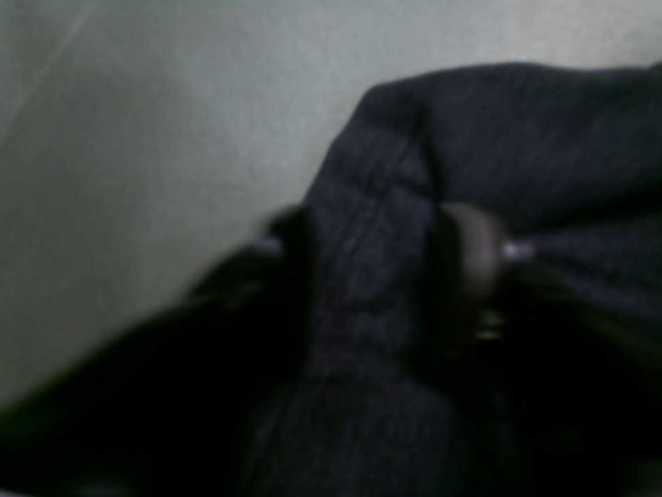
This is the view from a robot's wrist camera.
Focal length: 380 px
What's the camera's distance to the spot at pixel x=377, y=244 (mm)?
105 mm
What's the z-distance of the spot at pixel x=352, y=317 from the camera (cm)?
10.1 cm
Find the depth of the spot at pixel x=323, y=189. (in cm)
11.5 cm
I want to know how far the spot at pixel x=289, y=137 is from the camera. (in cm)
13.7 cm
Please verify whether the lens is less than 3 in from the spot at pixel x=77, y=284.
No
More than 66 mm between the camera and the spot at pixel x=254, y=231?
Yes
